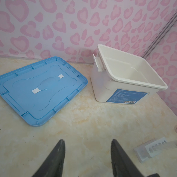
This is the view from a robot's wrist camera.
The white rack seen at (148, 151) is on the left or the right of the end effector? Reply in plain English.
Should be right.
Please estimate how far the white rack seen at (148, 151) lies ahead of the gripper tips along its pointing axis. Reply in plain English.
Something like 15.9 cm.
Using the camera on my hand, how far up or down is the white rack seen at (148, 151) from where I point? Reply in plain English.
26.1 cm down relative to the gripper axis.
